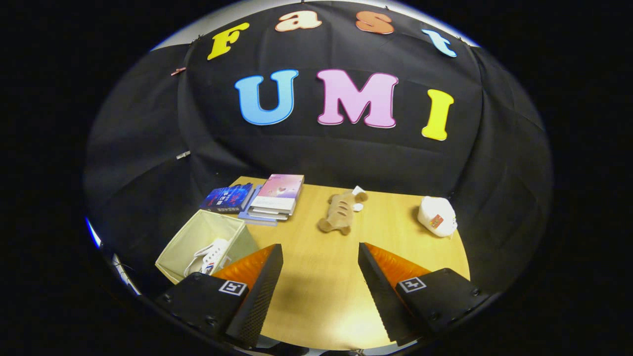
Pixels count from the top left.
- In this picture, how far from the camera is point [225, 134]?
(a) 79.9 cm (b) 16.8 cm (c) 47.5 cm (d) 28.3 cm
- (a) 79.9 cm
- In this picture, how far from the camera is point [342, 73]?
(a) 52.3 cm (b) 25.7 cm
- (a) 52.3 cm
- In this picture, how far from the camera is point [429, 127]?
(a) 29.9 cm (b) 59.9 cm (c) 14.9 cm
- (b) 59.9 cm
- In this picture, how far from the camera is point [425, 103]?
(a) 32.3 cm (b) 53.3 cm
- (b) 53.3 cm
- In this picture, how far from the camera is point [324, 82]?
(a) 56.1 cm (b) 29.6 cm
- (a) 56.1 cm
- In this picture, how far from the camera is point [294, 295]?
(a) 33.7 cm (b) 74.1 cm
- (a) 33.7 cm
